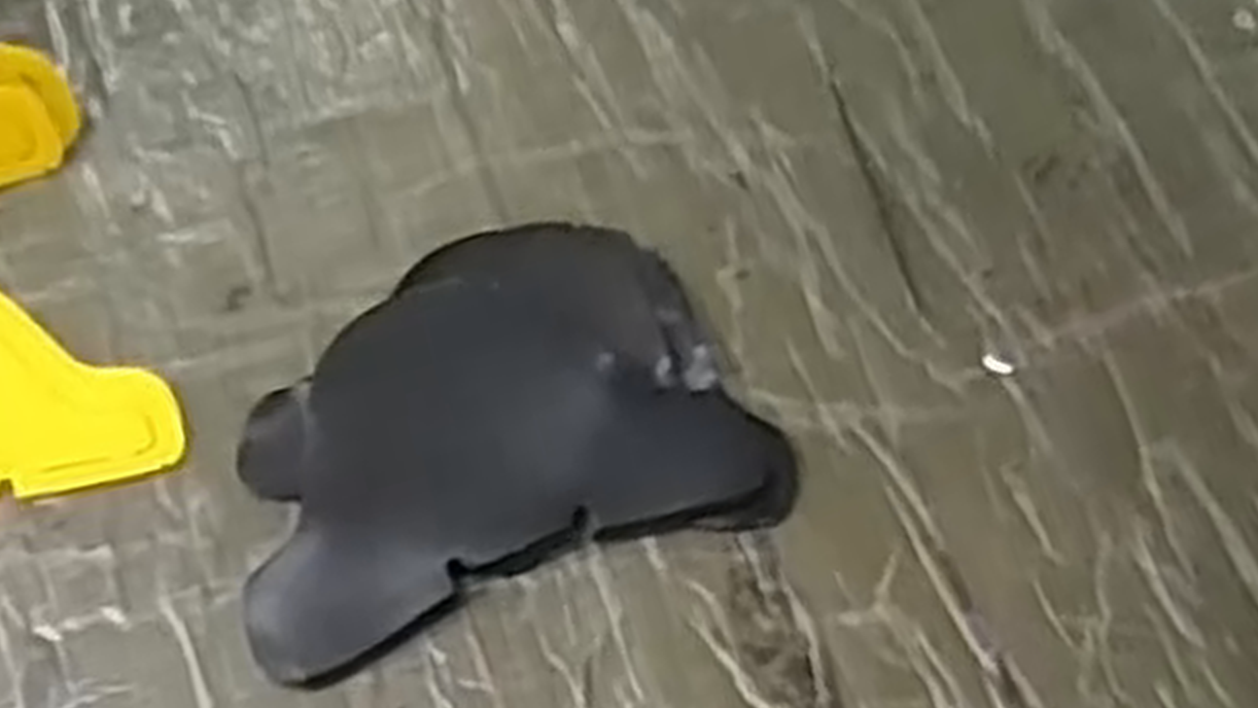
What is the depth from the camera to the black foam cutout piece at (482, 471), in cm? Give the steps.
Edge pixels: (242, 622), (784, 434)
Actual size across the line of sight ≈ 16.2 cm
Size in pixels = √((784 − 242)² + (622 − 434)²) = 574 px
Focal length ≈ 1580 px
Depth = focal length × actual size ÷ size in pixels = 1580 × 16.2 ÷ 574 = 44.6 cm
